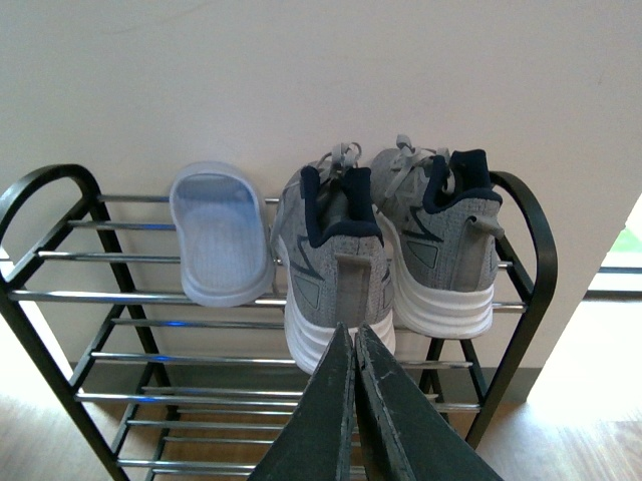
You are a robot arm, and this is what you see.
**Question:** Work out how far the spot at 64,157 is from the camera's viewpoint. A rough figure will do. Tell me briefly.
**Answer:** The depth is 0.47 meters.

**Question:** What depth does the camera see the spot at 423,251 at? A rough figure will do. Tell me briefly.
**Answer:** That's 0.26 meters.

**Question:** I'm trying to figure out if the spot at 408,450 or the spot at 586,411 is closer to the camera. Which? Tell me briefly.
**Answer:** Closer: the spot at 408,450

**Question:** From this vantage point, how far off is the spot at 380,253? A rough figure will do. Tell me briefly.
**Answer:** Roughly 0.22 meters from the viewpoint.

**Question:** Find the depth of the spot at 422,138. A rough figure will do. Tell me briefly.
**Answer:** Depth: 0.46 meters.

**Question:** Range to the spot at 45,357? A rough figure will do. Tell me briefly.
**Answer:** I'd say 0.39 meters.

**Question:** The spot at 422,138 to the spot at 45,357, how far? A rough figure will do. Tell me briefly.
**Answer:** About 0.46 meters apart.

